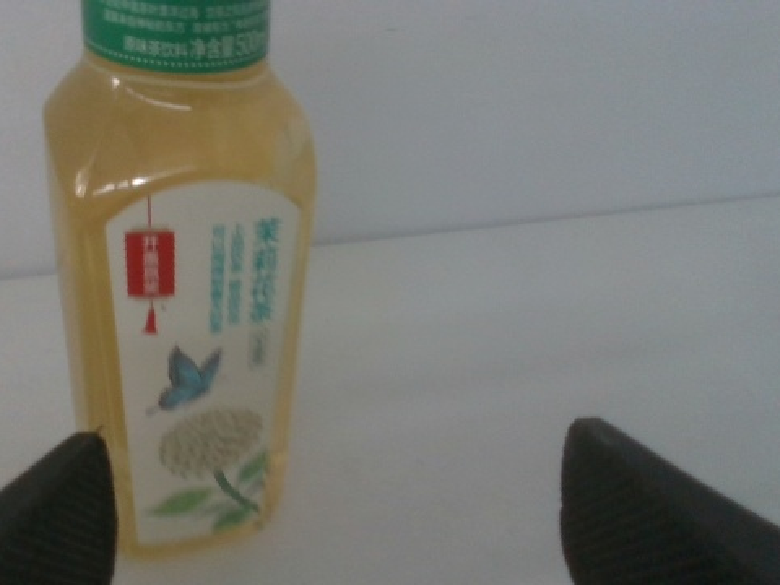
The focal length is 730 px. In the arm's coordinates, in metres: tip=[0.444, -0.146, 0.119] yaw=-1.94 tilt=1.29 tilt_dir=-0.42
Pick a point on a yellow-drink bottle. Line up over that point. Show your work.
Yellow-drink bottle: at (189, 278)
Where the gripper would land: below the image
Gap right in the image ≈ -0.032 m
Gap up in the image ≈ 0.070 m
Image right, in the arm's axes = (cos(yaw), sin(yaw)) = (cos(-1.94), sin(-1.94)) = (-0.361, -0.933)
Image up, in the arm's axes = (-sin(yaw), cos(yaw)) = (0.933, -0.361)
Move = gap right * image right + gap up * image up = -0.032 * (-0.361, -0.933) + 0.070 * (0.933, -0.361) = (0.077, 0.005) m
New position = tip + move = (0.444, -0.146) + (0.077, 0.005) = (0.521, -0.141) m
Distance to move = sqrt(0.077^2 + 0.005^2) = 0.077 m
Lined up already (within 0.02 m)? 0.077 >= 0.02, so no
